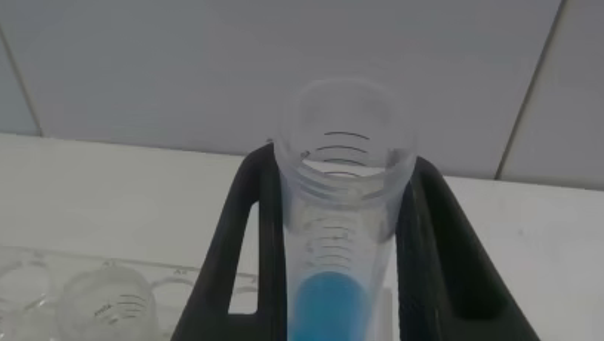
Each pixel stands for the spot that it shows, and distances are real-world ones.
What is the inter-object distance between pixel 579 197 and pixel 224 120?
29.3cm

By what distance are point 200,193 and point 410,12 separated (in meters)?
0.203

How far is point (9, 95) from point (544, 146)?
0.441 metres

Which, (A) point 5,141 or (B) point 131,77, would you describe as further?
(A) point 5,141

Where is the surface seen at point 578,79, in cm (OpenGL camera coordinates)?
(19.3, 6.3, -33.7)

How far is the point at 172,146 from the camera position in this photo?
0.419m

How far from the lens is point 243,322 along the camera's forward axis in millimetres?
78

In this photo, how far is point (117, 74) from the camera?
0.382 meters

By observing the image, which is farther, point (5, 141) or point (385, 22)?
point (5, 141)

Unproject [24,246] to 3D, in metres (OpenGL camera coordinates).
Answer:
(-0.194, -0.053, -0.331)

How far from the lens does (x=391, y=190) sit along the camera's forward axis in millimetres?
104

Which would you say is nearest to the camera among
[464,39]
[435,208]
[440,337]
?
[440,337]

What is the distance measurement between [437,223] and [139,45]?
0.322 meters

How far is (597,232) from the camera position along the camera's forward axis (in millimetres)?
354

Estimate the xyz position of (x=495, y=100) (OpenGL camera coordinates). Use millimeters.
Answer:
(142, 51, -355)

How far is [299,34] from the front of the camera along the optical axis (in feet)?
1.126

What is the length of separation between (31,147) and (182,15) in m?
0.193

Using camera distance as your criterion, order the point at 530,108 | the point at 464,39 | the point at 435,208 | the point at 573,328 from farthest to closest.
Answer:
1. the point at 530,108
2. the point at 464,39
3. the point at 573,328
4. the point at 435,208

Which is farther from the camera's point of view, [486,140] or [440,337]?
[486,140]

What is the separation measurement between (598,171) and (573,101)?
2.85 inches

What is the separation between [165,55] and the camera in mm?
367

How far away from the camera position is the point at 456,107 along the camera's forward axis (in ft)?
1.192

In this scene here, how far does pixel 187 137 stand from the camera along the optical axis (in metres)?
0.412
